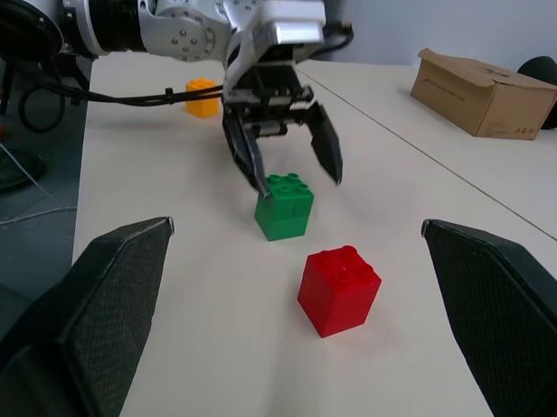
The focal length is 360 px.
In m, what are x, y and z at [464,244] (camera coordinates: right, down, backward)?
(0.042, 0.008, -0.081)

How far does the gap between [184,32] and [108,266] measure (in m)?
0.279

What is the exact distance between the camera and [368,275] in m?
0.189

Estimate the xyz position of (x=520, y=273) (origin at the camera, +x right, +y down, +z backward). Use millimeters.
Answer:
(44, 12, -65)

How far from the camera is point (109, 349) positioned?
63 mm

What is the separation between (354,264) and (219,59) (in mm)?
221

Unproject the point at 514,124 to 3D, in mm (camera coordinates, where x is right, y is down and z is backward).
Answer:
(360, -129, -538)

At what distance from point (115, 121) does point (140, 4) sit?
14.2cm

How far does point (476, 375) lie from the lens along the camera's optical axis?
0.074m

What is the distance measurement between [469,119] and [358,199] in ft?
1.099

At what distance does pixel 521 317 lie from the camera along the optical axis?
0.205 ft

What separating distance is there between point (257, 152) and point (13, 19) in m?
0.205

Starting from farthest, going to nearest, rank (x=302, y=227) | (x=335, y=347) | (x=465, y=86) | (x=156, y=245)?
(x=465, y=86) → (x=302, y=227) → (x=335, y=347) → (x=156, y=245)

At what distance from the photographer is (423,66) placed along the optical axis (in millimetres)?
637

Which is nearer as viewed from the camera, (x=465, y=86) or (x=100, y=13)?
(x=100, y=13)

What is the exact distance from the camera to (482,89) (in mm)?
516

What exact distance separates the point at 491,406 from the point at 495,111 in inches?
21.87

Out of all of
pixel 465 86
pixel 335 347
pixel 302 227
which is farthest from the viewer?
pixel 465 86

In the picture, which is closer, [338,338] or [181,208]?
[338,338]

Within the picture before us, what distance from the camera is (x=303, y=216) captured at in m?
0.259

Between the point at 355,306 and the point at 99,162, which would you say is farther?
the point at 99,162

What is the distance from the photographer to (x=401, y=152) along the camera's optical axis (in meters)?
0.432

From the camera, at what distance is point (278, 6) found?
0.690 ft
